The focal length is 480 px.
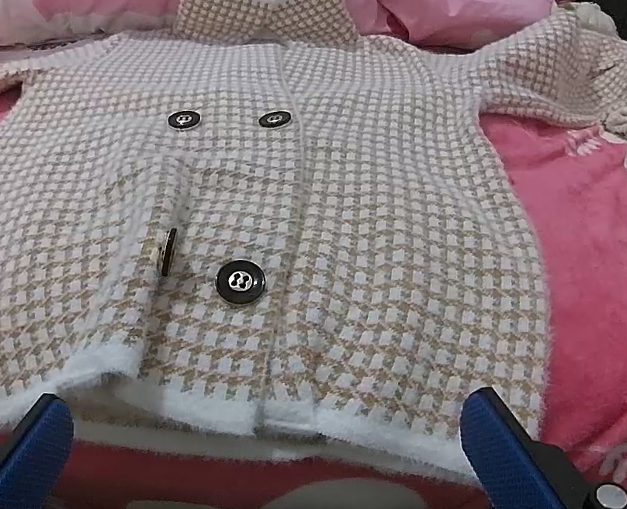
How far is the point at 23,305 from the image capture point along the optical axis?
226mm

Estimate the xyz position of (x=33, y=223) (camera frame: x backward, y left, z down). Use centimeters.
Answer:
(-25.6, 16.9, -2.0)

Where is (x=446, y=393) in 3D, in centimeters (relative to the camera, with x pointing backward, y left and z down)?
(-23.1, -6.9, 6.9)

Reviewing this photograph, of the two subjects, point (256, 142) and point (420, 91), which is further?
point (420, 91)

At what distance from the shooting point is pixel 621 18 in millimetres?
843

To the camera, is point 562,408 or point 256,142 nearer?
point 562,408

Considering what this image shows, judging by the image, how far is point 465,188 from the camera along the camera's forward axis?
0.319m

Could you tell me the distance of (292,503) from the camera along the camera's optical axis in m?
0.259

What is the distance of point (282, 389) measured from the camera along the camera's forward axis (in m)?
0.223

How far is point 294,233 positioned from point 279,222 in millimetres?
12

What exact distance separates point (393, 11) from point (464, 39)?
0.361ft

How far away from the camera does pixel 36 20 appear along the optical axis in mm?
581

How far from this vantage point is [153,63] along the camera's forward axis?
496 mm

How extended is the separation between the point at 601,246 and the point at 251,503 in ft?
1.041

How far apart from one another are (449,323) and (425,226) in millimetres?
61

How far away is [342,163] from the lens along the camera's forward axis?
32.5 centimetres

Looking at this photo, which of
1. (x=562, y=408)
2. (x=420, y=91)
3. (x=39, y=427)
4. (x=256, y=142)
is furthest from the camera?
(x=420, y=91)

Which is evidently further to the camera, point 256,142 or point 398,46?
point 398,46

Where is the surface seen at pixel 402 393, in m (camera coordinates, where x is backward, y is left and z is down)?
(-0.229, -0.045, 0.068)

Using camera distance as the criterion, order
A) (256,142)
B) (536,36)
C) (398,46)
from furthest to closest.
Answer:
(398,46) → (536,36) → (256,142)

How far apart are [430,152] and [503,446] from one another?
29.6 centimetres

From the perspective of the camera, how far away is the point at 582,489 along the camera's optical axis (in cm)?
7.2

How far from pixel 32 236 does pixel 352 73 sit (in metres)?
0.408
